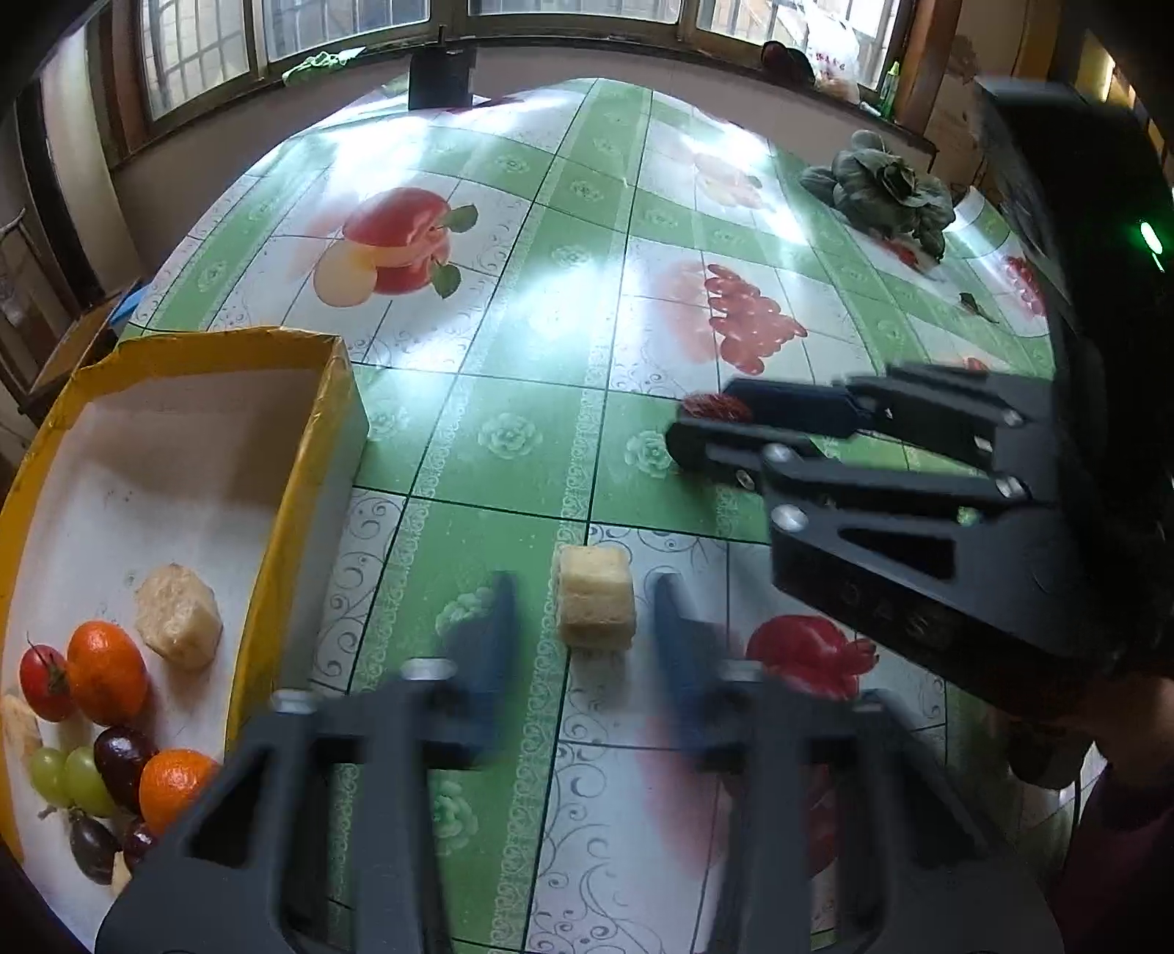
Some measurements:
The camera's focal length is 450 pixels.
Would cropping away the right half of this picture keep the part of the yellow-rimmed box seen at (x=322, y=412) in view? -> yes
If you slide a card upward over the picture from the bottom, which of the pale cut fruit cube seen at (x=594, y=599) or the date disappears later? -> the date
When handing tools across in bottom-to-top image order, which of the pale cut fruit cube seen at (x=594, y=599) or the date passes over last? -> the date
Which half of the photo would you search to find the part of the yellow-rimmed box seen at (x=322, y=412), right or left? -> left
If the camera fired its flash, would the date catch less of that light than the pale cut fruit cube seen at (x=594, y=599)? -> yes
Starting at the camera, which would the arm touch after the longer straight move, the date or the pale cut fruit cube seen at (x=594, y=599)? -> the date
